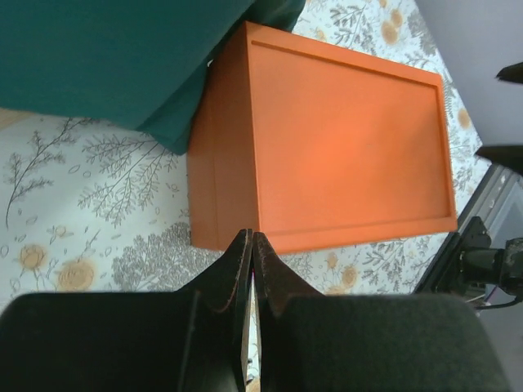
Is the green garment located at x=124, y=63 a place that the orange box located at x=319, y=150 reaches by moving closer to the camera or farther from the camera?
Closer
Would a person carrying the orange box located at x=319, y=150 over to the green garment located at x=124, y=63 have to move it toward the right or the left side of the photo?
Left
Picture-wise, is the green garment located at x=124, y=63 up or down from the orange box located at x=319, y=150?
Up
Is the width of the orange box located at x=319, y=150 under 7.3 cm? True or false?
False
